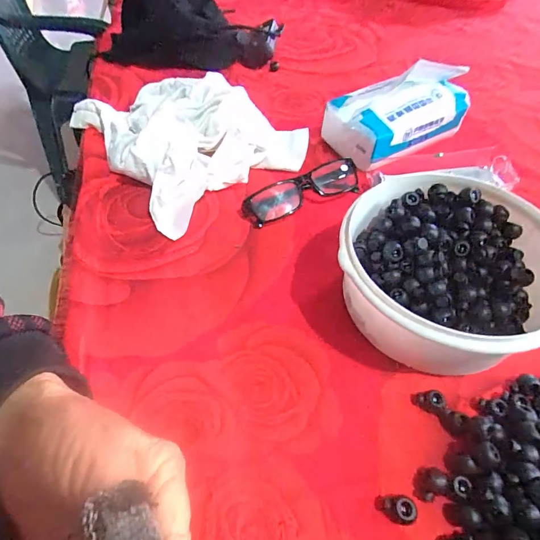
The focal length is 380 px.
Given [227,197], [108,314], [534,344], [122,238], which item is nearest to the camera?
[534,344]

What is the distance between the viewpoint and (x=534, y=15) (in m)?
0.821

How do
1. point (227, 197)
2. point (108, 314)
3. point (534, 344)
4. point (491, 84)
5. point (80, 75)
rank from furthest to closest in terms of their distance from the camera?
point (80, 75) → point (491, 84) → point (227, 197) → point (108, 314) → point (534, 344)

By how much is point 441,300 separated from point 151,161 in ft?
1.030

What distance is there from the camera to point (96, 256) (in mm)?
360

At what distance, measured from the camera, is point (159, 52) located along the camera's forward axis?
64.1cm

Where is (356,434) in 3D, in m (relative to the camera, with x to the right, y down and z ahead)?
(0.061, 0.116, 0.267)

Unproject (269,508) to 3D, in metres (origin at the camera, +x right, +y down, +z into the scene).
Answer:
(-0.001, 0.150, 0.238)

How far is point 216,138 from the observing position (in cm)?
42.1

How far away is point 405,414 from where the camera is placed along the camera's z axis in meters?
0.275

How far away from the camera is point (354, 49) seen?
0.675 m

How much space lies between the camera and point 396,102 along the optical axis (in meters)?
0.436

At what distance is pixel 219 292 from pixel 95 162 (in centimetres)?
24.5

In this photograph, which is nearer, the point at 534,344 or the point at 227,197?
the point at 534,344

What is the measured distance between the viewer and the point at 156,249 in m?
0.366

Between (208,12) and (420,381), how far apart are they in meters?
0.660

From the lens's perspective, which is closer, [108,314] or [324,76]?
[108,314]

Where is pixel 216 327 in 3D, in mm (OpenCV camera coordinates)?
(-45, 48, 317)

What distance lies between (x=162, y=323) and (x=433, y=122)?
38.4 centimetres

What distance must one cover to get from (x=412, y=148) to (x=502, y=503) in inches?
14.87

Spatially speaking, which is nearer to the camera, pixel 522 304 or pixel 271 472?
pixel 271 472

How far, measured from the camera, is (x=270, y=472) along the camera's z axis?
9.91 inches

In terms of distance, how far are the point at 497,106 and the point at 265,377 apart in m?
0.528
